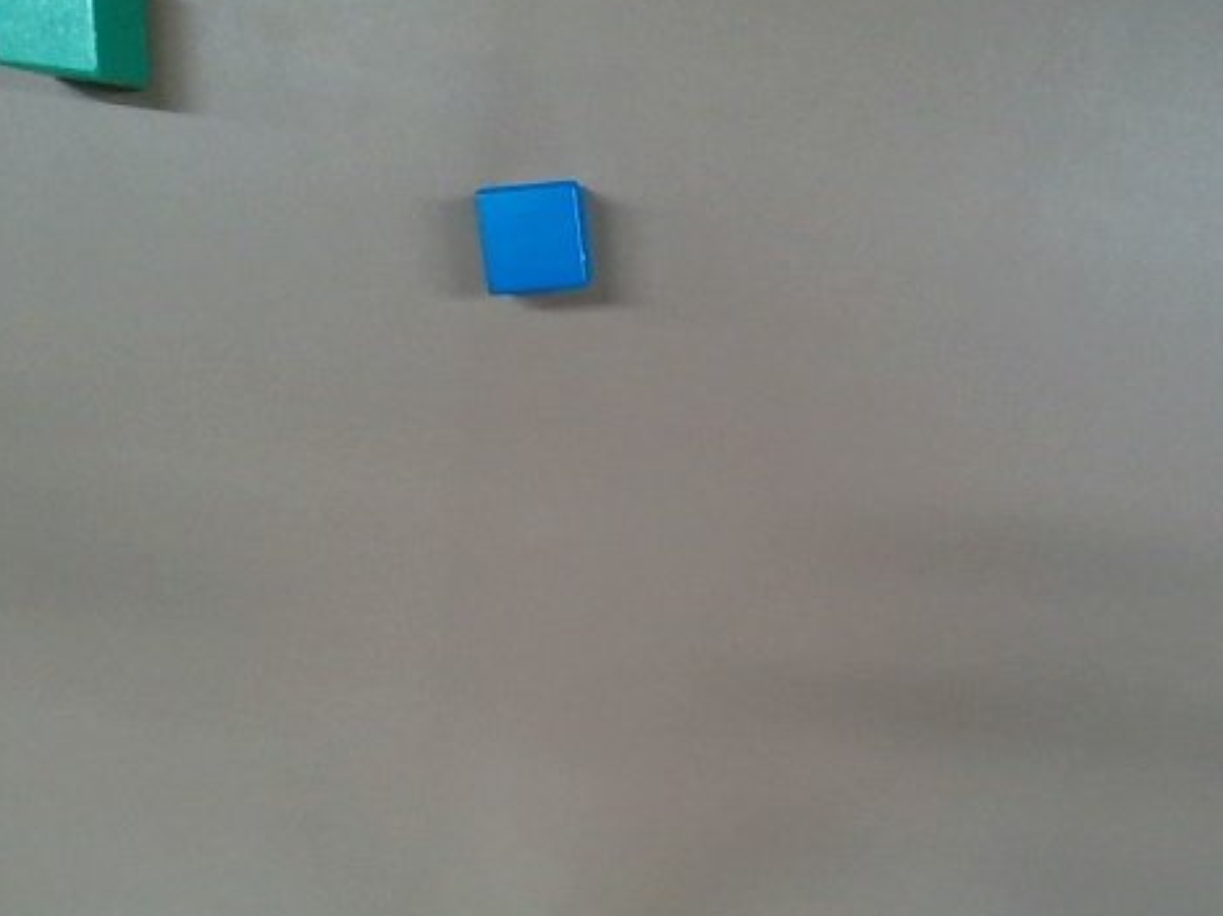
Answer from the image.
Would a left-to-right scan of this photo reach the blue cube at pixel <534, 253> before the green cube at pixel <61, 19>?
no
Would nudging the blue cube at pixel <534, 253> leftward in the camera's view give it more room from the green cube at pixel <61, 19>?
no
